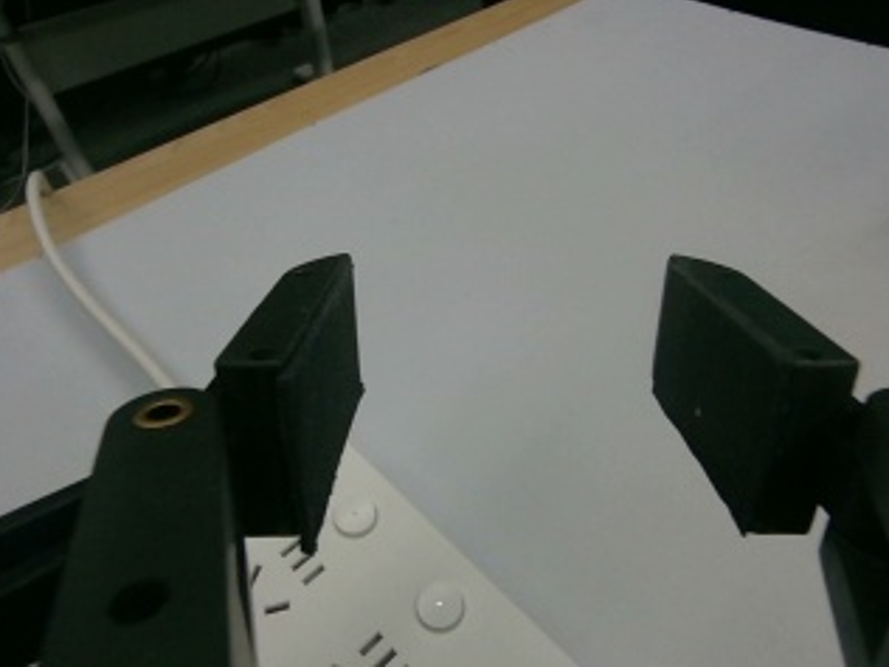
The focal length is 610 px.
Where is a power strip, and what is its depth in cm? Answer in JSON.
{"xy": [386, 603], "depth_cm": 19.0}
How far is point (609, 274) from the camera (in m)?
0.339
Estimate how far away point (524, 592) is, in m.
0.221
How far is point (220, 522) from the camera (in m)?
0.058
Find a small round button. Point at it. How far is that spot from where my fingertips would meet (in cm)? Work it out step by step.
Where the fingertips would meet: pixel (494, 303), depth: about 10.8 cm
Small round button: pixel (440, 600), depth: about 18.9 cm
Forward = object depth - fingertip depth = 18.9 - 10.8 = 8.1 cm
Right of the fingertips: about -1.3 cm
Down from the fingertips: about 8.9 cm
Straight-line distance = sqrt(forward^2 + right^2 + down^2) = sqrt(8.1^2 + (-1.3)^2 + 8.9^2) = 12.1 cm
